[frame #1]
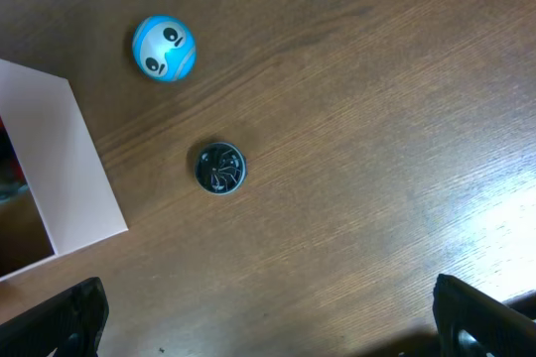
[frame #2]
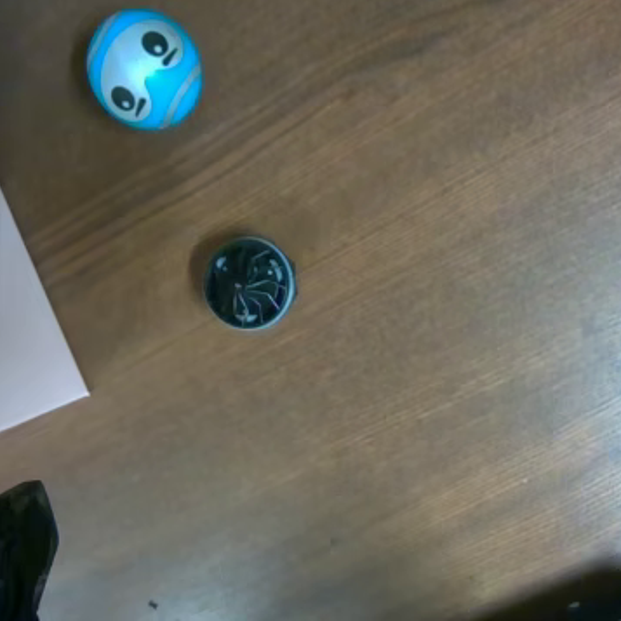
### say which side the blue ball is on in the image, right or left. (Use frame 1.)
Left.

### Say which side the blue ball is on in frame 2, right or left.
Left.

